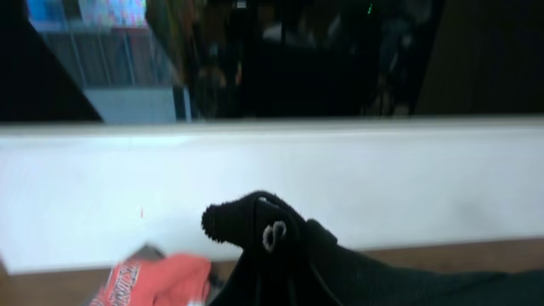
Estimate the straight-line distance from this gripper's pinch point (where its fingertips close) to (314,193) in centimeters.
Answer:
60.1

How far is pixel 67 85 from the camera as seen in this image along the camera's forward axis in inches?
21.58

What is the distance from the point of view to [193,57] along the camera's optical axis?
56.1 cm

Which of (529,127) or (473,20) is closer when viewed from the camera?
(473,20)

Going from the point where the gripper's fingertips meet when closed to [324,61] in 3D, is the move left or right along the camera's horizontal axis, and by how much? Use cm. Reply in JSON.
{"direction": "right", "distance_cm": 11.1}

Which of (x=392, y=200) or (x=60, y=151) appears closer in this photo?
(x=60, y=151)

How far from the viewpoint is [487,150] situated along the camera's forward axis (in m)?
0.687

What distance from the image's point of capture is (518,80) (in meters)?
0.695

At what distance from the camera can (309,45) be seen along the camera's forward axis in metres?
0.585

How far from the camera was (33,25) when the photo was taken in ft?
1.624

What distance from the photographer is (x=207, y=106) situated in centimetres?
61.2

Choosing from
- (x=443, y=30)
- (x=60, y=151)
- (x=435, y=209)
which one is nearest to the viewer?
(x=60, y=151)

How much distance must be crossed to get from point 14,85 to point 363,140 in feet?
2.387

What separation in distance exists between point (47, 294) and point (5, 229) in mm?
180

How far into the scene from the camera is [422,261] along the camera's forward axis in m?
0.771

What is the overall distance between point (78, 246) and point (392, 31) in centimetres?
89.9

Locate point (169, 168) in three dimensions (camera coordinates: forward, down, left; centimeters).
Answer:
(61.2, 3.4, 23.2)

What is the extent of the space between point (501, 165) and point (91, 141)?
0.985 metres

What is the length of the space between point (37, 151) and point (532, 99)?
3.922 ft

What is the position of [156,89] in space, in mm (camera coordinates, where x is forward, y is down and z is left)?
(578, -134, 247)

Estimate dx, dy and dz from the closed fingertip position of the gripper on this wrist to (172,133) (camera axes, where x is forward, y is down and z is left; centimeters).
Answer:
(49.0, -7.7, 21.4)

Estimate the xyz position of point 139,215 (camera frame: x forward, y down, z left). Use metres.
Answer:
(0.659, 0.149, 0.322)

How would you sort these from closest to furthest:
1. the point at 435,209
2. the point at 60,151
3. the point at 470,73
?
the point at 60,151
the point at 470,73
the point at 435,209

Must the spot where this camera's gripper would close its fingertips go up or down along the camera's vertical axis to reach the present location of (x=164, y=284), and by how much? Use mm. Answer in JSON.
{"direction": "down", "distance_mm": 218}

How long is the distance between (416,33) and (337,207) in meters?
0.446

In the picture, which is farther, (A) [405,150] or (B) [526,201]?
(B) [526,201]

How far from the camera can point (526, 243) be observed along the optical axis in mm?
846
